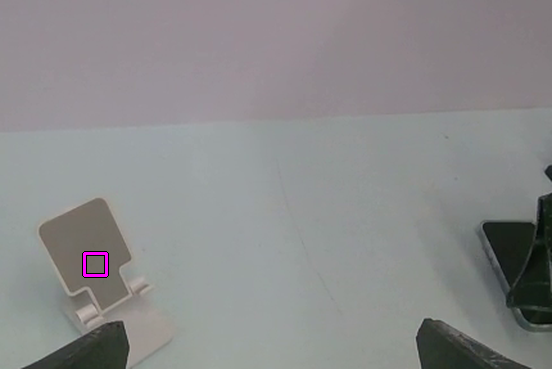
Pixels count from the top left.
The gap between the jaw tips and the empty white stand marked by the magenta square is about 12.4 in.
